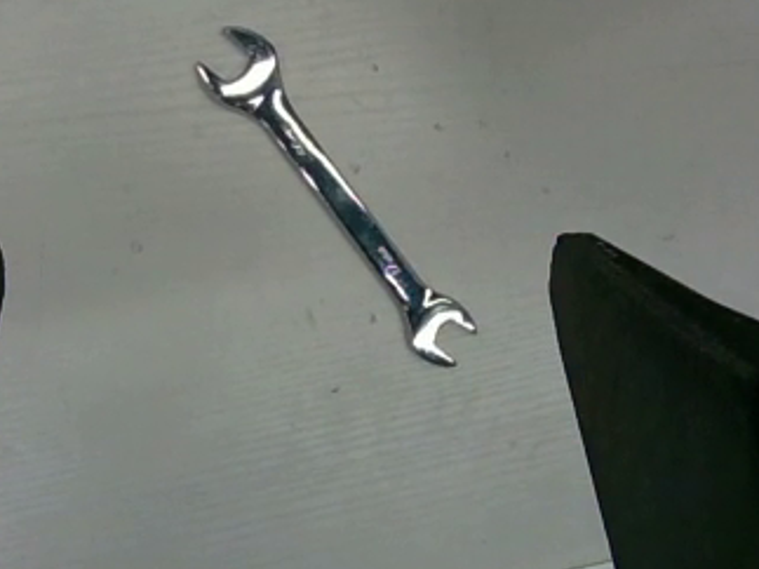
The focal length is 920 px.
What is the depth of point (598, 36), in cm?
36.6
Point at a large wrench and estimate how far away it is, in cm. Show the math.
Position in the image: (259, 92)
Opposite edges: (242, 72), (444, 325)
Span in pixels = sqrt((444 - 242)**2 + (325 - 72)**2) = 324 px
True span ~ 12.1 cm
Distance = focal length * true span / span in pixels = 920 * 12.1 / 324 = 34.4 cm
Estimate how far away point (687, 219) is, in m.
0.364
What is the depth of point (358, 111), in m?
0.347
